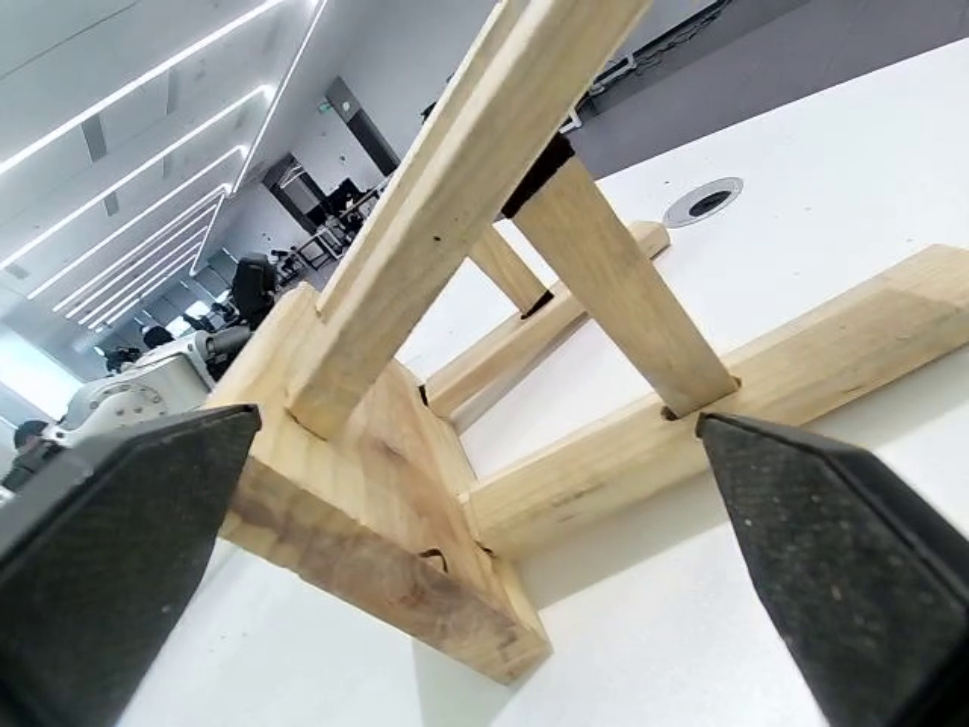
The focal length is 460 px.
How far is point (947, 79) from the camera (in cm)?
26.7
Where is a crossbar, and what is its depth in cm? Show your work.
Position in the image: (623, 288)
Edge pixels: (584, 307), (650, 259)
Size in pixels = sqrt((650 - 584)**2 + (307 - 259)**2) = 82 px
Real size ~ 2.5 cm
Distance from the camera = focal length * real size / size in pixels = 460 * 2.5 / 82 = 14.0 cm
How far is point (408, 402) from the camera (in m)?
0.255
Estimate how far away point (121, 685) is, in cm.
6.4
